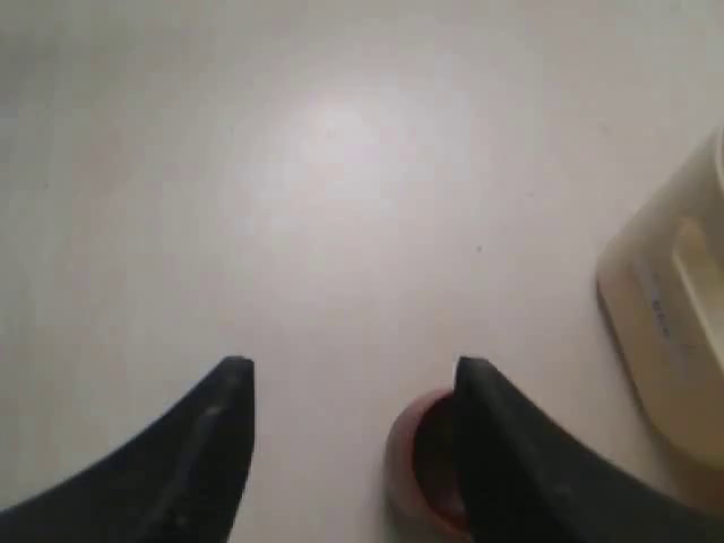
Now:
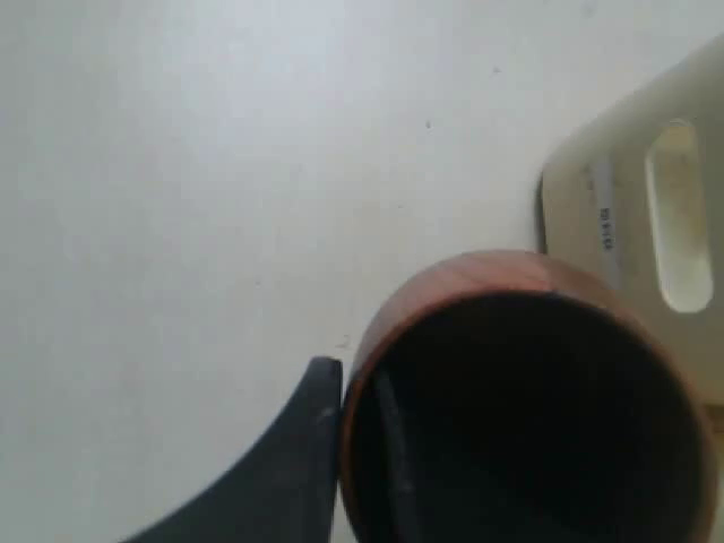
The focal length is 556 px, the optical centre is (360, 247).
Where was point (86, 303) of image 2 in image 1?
hidden
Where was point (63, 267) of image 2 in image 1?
hidden
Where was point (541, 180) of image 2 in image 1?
[597, 278]
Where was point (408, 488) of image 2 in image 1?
on the gripper
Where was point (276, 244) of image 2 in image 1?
[365, 374]
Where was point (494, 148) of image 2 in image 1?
[547, 257]
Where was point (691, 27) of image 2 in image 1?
[718, 112]
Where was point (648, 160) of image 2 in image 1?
[676, 253]
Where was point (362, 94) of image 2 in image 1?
[419, 233]
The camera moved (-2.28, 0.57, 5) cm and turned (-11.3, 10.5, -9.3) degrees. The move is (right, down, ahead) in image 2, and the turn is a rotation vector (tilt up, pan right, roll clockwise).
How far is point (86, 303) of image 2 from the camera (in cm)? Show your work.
Same point in image 1: hidden, so can't triangulate
Depth ≈ 26.6 cm
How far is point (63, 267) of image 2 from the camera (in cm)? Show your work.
Same point in image 1: hidden, so can't triangulate
Depth ≈ 26.5 cm
